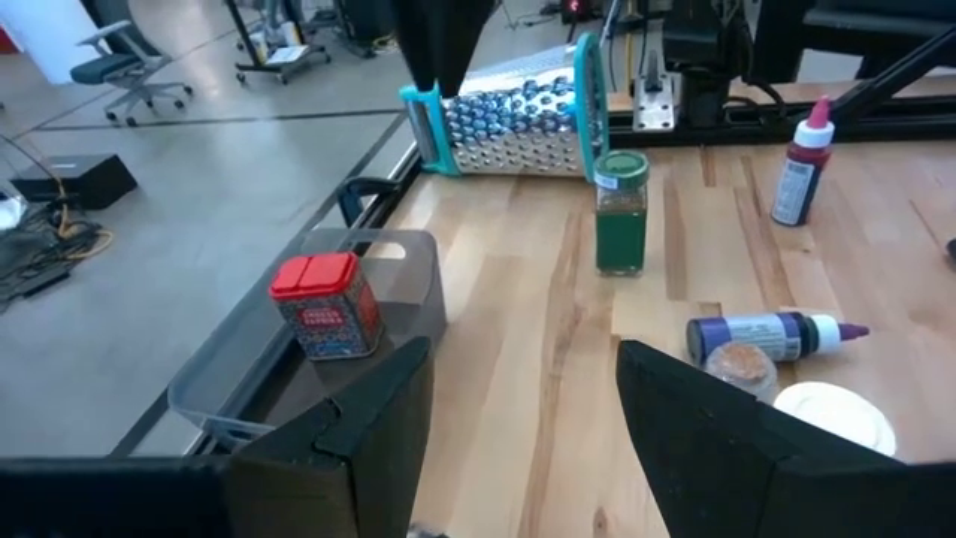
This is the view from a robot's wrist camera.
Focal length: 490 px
Input: Compared with the container at <320, 290>, is the grater the object that calls for a wider grip from the robot hand?
Output: yes
Input: From one position equally far from both, which of the grater or the container at <320, 290> would only fit entirely in the frame at a wider zoom?
Output: the grater
Input: Drag the green-lidded jar horizontally toward the nearest side edge of the frame. Which of its sides is at the front, right or left?
Output: right
